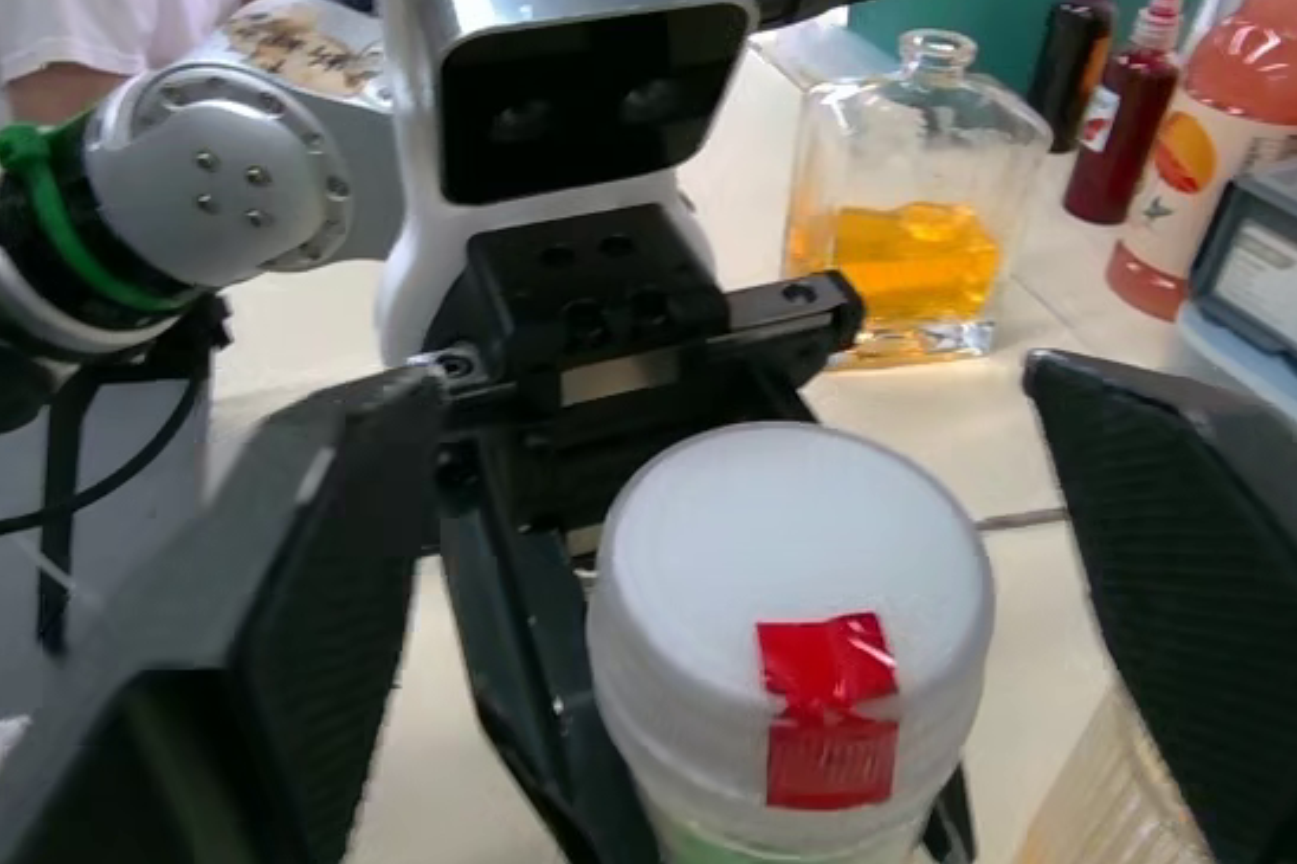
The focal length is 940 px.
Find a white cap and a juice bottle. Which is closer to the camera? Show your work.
White cap: pixel (760, 524), depth ≈ 9.3 cm
Juice bottle: pixel (1250, 105), depth ≈ 41.1 cm
Depths: 9.3 < 41.1
Closer to the camera: white cap
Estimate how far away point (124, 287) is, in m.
0.25
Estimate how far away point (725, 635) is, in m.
0.08
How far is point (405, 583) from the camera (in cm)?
8.5
